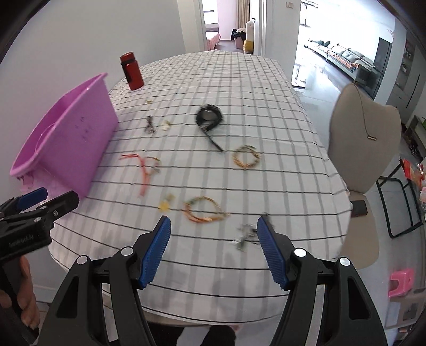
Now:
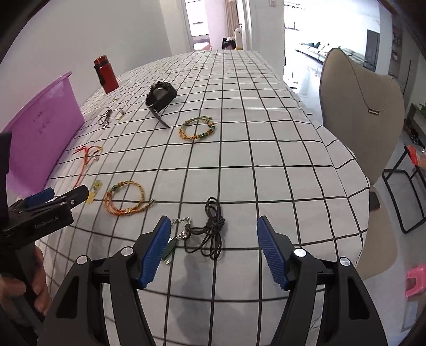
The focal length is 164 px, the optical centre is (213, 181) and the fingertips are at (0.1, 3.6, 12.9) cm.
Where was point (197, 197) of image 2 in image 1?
[255, 211]
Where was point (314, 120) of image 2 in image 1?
[323, 153]
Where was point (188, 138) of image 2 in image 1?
[242, 165]
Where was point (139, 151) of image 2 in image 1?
[202, 170]
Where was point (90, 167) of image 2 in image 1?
[152, 177]
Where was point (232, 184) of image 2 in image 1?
[275, 203]
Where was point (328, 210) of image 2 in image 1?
[324, 222]
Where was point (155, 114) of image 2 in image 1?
[205, 133]
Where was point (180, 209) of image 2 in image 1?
[245, 218]
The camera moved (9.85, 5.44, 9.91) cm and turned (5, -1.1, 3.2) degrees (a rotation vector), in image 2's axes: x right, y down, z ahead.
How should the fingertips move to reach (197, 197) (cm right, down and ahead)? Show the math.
Match in image 1: (255, 211)
Lens distortion: small
With the camera's turn undone = (255, 211) rotated by (-5, 1.1, -3.2) degrees = (261, 224)
Shift in x = 261 - 197 = 64 px
Pixels from centre = 261 - 213 = 48 px
Depth = (focal length * move right - pixels from centre * move ahead) / shift = (164 * 9.85 - 48 * 9.91) / 64 = (1615.4 - 475.68) / 64 = 1139.72 / 64 = 17.8 cm
Right of the camera = (x - centre x) * depth / focal length = (197 - 213) * 17.8 / 164 = -1.7 cm
Down from the camera = (y - centre y) * depth / focal length = (197 - 181) * 17.8 / 164 = 1.7 cm
Offset = (right, down, depth) - fingertips = (-1.7, 1.7, 17.8) - (0.1, 3.6, 12.9) = (-1.8, -1.9, 4.9) cm
If I closed now, would that point be between the fingertips? no
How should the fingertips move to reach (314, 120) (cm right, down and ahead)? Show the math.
Match in image 1: (323, 153)
Lens distortion: too large to triangulate
Depth ~ 23.9 cm
Right of the camera ~ 18.0 cm
Down from the camera ~ -11.1 cm
Offset = (right, down, depth) - fingertips = (18.0, -11.1, 23.9) - (0.1, 3.6, 12.9) = (17.9, -14.7, 11.0) cm
If I closed now, would that point be between the fingertips? no
